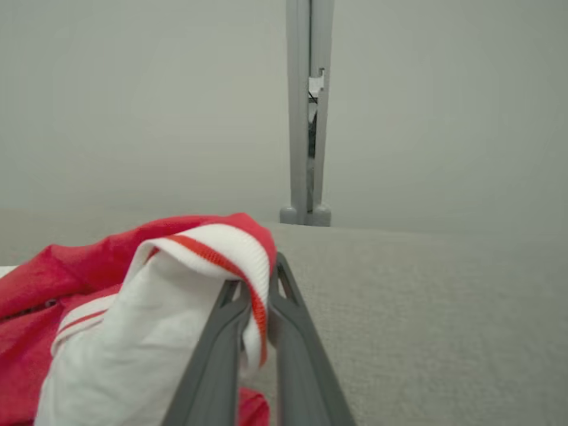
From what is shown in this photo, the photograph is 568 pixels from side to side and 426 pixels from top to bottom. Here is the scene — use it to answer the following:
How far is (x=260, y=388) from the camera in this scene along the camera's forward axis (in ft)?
0.544

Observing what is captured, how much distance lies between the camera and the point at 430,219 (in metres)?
0.625

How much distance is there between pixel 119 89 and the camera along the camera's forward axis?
0.585m

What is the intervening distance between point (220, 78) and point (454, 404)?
562 mm

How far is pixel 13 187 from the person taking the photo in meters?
0.782

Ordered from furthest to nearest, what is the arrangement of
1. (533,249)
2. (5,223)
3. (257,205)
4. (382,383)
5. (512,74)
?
(257,205) → (512,74) → (5,223) → (533,249) → (382,383)

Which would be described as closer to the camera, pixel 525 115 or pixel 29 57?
pixel 525 115

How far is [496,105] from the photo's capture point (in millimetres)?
500

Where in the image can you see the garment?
[209, 254]

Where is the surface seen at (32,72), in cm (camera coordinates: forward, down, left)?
(59.2, -30.8, 54.5)

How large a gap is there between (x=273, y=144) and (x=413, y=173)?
0.272 m

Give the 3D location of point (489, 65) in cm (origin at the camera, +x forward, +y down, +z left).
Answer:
(47.6, -22.0, -30.6)

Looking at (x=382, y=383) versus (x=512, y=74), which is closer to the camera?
(x=382, y=383)

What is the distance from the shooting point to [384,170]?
0.591 meters

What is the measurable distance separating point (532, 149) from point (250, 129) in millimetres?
487

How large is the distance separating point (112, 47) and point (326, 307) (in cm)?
61.7

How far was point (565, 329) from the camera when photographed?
0.223 m

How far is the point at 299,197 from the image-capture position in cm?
65.5
